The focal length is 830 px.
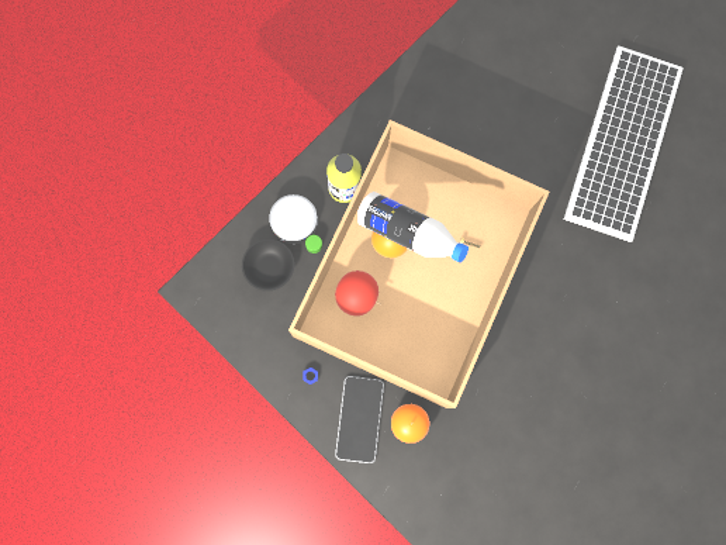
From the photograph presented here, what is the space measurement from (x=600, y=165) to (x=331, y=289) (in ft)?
1.79

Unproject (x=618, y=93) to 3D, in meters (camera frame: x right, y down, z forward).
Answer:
(0.482, -0.337, 1.556)

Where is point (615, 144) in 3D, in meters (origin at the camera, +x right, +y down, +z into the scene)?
(0.470, -0.238, 1.536)

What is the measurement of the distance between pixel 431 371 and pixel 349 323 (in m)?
0.17

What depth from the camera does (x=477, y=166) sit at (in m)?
1.44

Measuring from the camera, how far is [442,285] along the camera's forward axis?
150.0 centimetres

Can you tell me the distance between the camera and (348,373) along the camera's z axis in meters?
1.47

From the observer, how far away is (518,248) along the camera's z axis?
143.0 centimetres

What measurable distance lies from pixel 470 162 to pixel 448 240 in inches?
6.71

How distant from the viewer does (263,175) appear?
235.5 centimetres

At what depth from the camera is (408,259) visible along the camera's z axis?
150.7 cm

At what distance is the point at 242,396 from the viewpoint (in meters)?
2.25

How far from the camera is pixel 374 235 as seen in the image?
4.765ft

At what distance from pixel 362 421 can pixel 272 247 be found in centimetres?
34.8

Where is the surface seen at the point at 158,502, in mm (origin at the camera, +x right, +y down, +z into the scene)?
(-537, 603, 2203)

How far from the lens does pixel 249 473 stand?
2219 millimetres

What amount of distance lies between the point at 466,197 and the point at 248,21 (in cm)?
120.4
